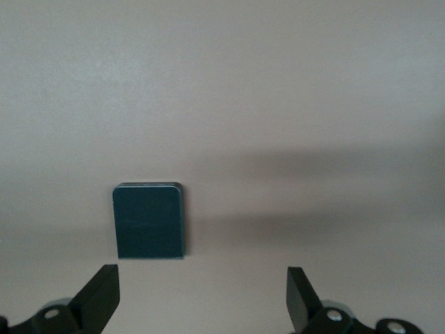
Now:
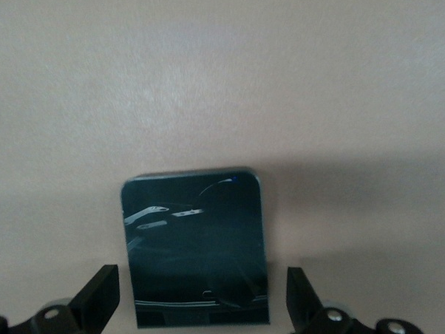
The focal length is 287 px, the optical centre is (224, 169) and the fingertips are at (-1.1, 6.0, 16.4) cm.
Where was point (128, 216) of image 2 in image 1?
[117, 209]
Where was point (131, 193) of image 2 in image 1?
[120, 196]
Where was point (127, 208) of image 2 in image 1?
[117, 206]
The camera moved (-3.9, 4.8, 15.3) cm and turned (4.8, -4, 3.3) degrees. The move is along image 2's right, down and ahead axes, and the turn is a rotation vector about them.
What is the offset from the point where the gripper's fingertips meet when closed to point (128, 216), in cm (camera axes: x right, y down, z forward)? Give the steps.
Same point in image 1: (117, 209)
Lens distortion: small, but the point shifts too little to triangulate reliably
Estimated depth ≈ 14.7 cm
Right of the camera = (x − centre x) × depth ÷ focal length = (128 − 224) × 14.7 ÷ 287 = -4.9 cm
Down from the camera = (y − centre y) × depth ÷ focal length = (216 − 169) × 14.7 ÷ 287 = 2.4 cm
Offset = (right, down, depth) − fingertips = (-4.9, 2.4, 14.7) − (-1.1, 6.0, 16.4) = (-3.8, -3.6, -1.7) cm
Would closing now pinch that exact spot? no
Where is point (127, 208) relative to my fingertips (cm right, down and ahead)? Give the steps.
Same point in image 1: (117, 206)
Lens distortion: small, but the point shifts too little to triangulate reliably
Estimated depth ≈ 14.6 cm
Right of the camera = (x − centre x) × depth ÷ focal length = (127 − 224) × 14.6 ÷ 287 = -4.9 cm
Down from the camera = (y − centre y) × depth ÷ focal length = (208 − 169) × 14.6 ÷ 287 = 2.0 cm
Offset = (right, down, depth) − fingertips = (-4.9, 2.0, 14.6) − (-1.1, 6.0, 16.4) = (-3.8, -4.0, -1.8) cm
Would closing now pinch that exact spot? no
